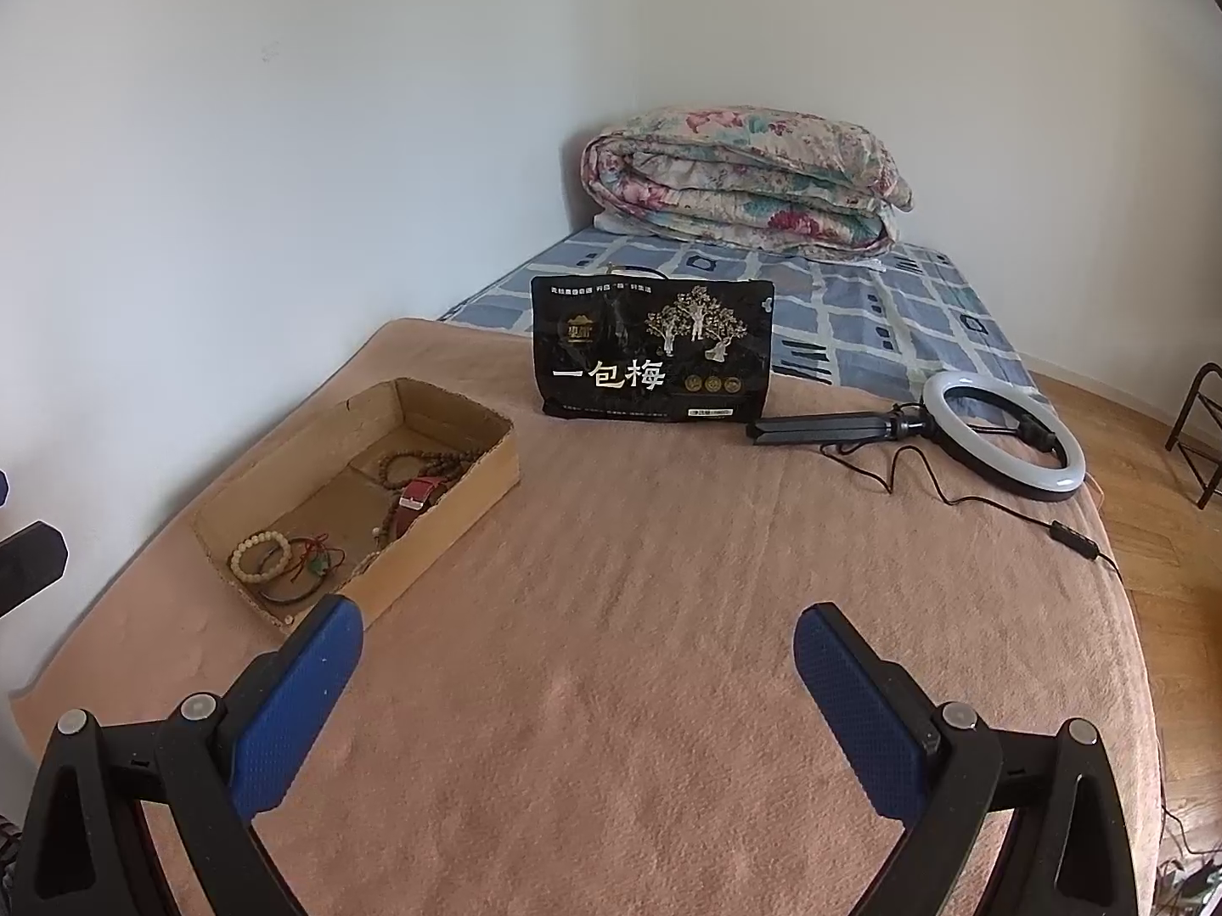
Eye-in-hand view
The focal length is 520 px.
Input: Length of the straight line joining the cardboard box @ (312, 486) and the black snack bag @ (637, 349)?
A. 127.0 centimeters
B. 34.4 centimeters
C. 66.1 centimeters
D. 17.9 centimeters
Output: B
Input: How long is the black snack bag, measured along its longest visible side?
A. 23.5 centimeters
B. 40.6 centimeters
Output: A
